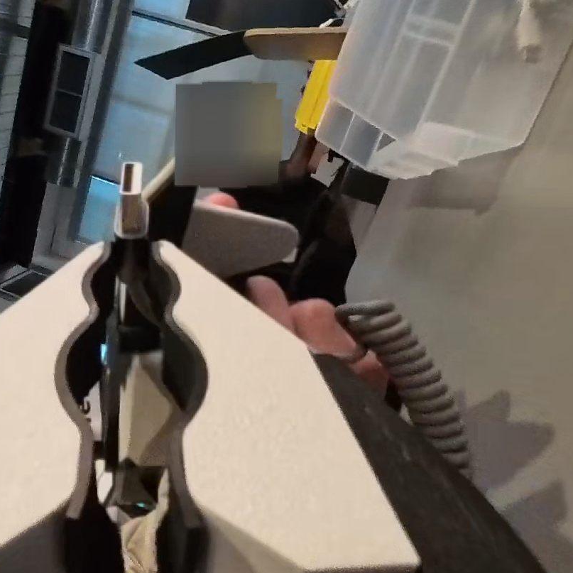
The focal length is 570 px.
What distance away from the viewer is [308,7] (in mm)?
3631

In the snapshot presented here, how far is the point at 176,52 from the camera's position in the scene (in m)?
1.17

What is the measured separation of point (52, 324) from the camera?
94mm

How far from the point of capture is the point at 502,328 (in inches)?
10.57

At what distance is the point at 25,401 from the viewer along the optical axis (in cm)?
7.8

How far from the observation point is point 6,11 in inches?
121.90

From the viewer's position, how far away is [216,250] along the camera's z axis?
0.20 m
